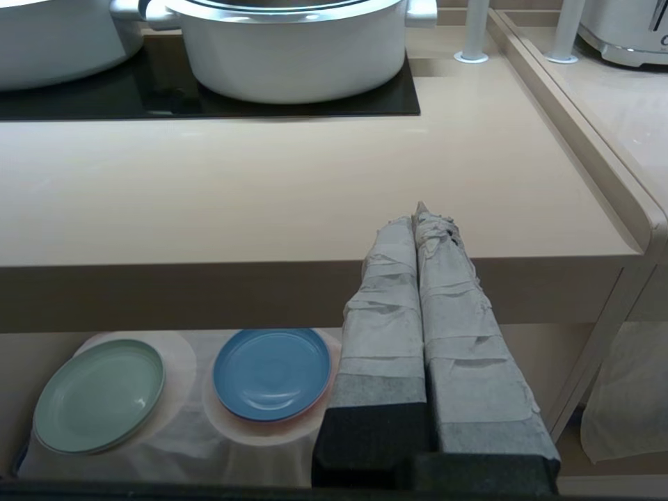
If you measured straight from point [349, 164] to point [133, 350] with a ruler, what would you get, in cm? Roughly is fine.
55

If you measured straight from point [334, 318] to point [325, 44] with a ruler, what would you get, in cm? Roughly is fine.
33

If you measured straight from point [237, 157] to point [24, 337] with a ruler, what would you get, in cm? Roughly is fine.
53

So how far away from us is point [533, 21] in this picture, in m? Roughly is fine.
0.82

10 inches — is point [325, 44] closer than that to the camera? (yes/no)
No.

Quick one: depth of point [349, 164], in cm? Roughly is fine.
47

